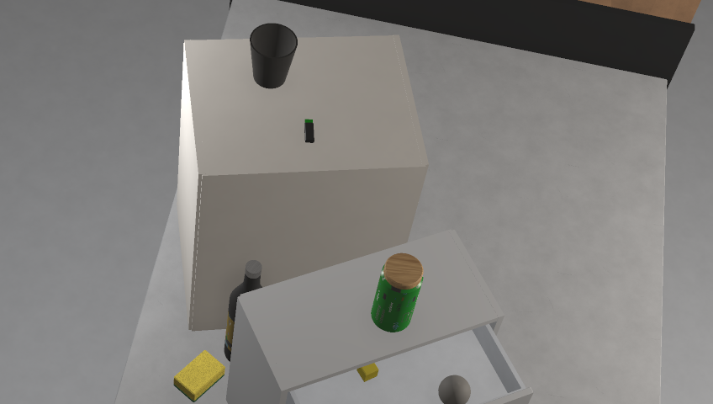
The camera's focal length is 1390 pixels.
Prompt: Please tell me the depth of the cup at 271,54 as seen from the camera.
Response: I'd say 8.3 ft.

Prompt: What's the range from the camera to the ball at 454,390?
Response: 7.9 ft.

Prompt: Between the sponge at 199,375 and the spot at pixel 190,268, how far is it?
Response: Just about 0.7 ft.

